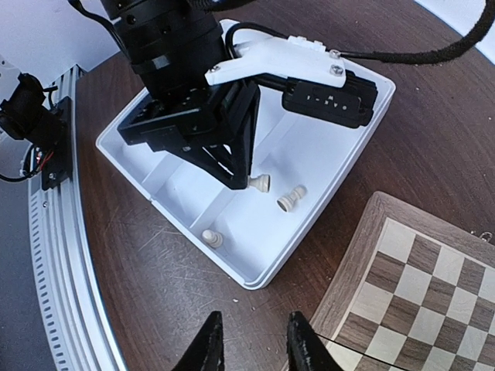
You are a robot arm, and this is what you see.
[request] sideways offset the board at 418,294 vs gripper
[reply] Probably 14.6 cm right.
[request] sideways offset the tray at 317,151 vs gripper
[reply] Probably 7.0 cm right.
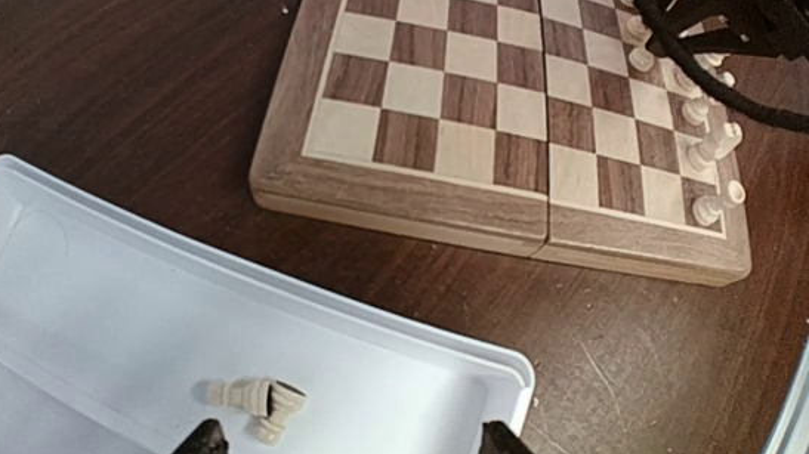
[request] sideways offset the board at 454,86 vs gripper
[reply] Probably 5.2 cm right.
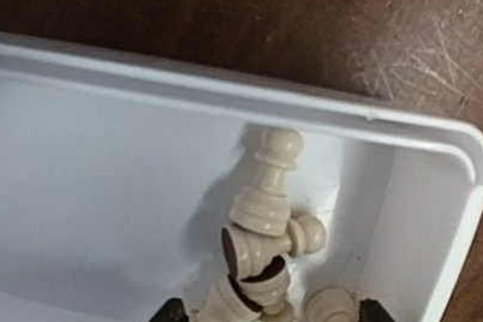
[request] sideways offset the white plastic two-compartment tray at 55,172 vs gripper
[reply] Probably 6.2 cm left.
